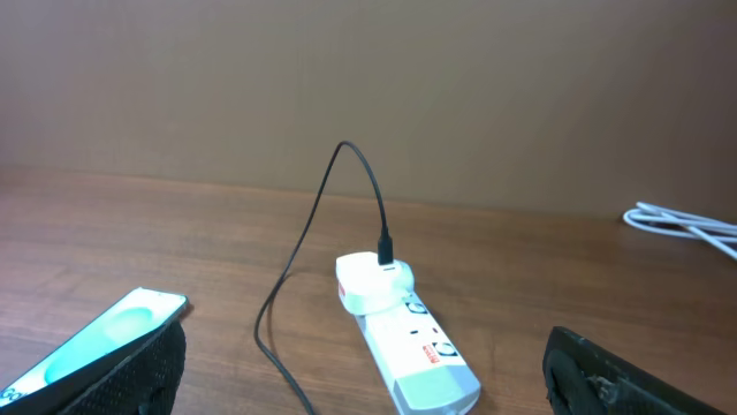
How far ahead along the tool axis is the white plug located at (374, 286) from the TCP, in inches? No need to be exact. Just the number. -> 8
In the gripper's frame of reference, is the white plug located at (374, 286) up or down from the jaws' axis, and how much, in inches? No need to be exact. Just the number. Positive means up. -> -5
